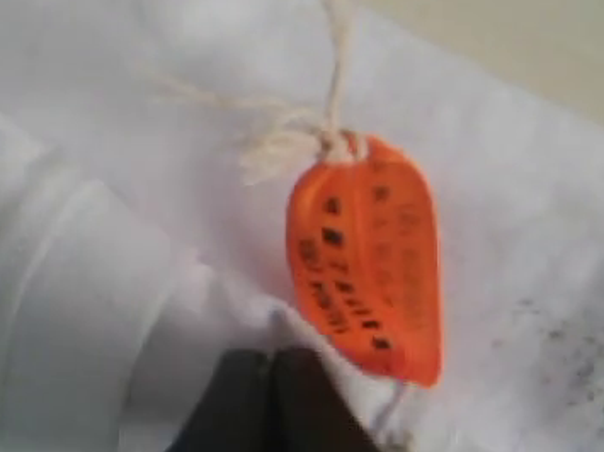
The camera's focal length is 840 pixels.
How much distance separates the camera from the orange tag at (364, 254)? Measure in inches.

Approximately 4.6 in.

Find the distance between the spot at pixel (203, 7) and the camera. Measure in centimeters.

Approximately 14.4 cm.

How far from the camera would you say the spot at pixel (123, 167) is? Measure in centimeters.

Approximately 14.2 cm.

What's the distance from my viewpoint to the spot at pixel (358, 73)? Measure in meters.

Approximately 0.145 m.

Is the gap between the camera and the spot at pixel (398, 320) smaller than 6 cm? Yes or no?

No.

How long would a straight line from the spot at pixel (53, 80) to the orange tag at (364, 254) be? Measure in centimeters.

Approximately 6.5 cm.

